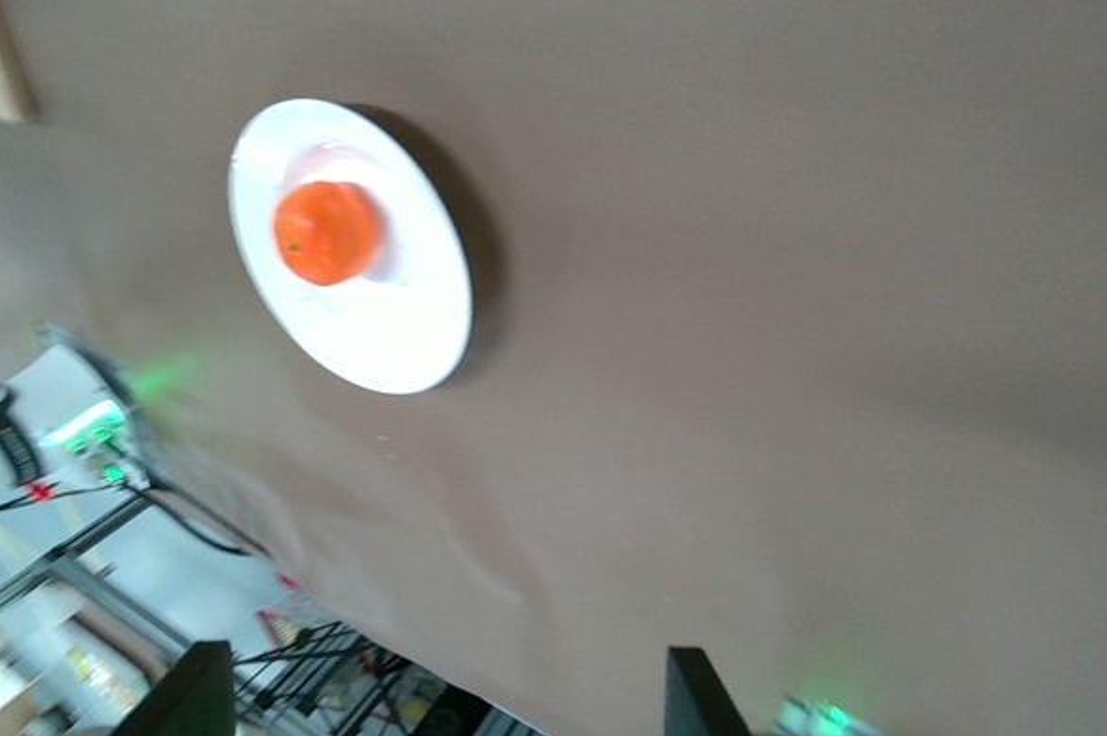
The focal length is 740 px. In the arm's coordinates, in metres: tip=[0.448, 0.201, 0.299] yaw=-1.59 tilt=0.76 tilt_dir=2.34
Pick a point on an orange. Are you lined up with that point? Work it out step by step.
Orange: pixel (323, 226)
Where the gripper would land if lowered vertically: (807, 222)
Error right in the picture ~ -0.291 m
Error up in the picture ~ -0.050 m
Picture right, in the arm's axes = (cos(yaw), sin(yaw)) = (cos(-1.59), sin(-1.59)) = (-0.019, -1.000)
Picture up, in the arm's axes = (-sin(yaw), cos(yaw)) = (1.000, -0.019)
Move = error right * picture right + error up * picture up = -0.291 * (-0.019, -1.000) + (-0.050) * (1.000, -0.019) = (-0.044, 0.292) m
Target = tip + move = (0.448, 0.201) + (-0.044, 0.292) = (0.404, 0.493) m
Length of the move = sqrt((-0.044)**2 + 0.292**2) = 0.295 m
Lined up (within 0.02 m)? 0.295 >= 0.02, so no
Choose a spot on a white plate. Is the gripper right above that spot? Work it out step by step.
White plate: pixel (388, 327)
Where the gripper would land if lowered vertically: (807, 222)
Error right in the picture ~ -0.281 m
Error up in the picture ~ -0.144 m
Picture right, in the arm's axes = (cos(yaw), sin(yaw)) = (cos(-1.59), sin(-1.59)) = (-0.019, -1.000)
Picture up, in the arm's axes = (-sin(yaw), cos(yaw)) = (1.000, -0.019)
Move = error right * picture right + error up * picture up = -0.281 * (-0.019, -1.000) + (-0.144) * (1.000, -0.019) = (-0.139, 0.284) m
Target = tip + move = (0.448, 0.201) + (-0.139, 0.284) = (0.309, 0.485) m
Length of the move = sqrt((-0.139)**2 + 0.284**2) = 0.316 m
Lined up (within 0.02 m)? 0.316 >= 0.02, so no
